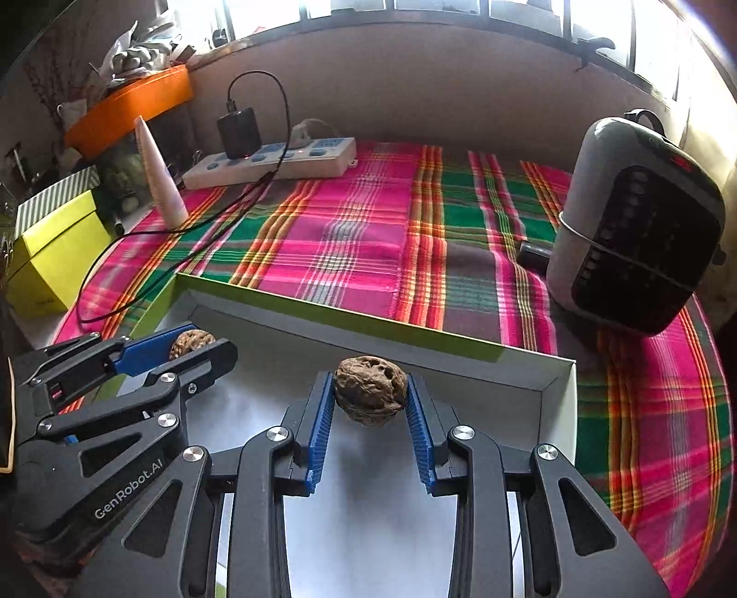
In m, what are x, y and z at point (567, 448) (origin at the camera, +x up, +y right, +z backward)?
(-0.057, 0.081, -0.083)

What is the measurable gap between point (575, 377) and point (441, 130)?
15.85 inches

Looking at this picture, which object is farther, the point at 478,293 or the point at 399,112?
the point at 399,112

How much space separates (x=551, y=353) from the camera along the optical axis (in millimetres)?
143

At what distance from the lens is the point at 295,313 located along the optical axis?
145 mm

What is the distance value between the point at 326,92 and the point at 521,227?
0.36m

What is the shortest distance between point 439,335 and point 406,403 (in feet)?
0.11

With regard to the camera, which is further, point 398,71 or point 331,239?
point 398,71

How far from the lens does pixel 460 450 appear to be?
0.07 m

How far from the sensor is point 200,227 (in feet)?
0.86

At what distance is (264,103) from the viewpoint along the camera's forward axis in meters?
0.37

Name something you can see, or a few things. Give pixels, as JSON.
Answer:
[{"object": "yellow-green box", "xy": [60, 249]}]

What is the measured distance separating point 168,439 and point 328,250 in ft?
0.57

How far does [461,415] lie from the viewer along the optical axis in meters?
0.13

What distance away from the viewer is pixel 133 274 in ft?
0.74

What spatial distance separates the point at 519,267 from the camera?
7.15 inches

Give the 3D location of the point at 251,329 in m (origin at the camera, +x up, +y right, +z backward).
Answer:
(-0.013, -0.072, -0.168)

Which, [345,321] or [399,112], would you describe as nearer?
[345,321]
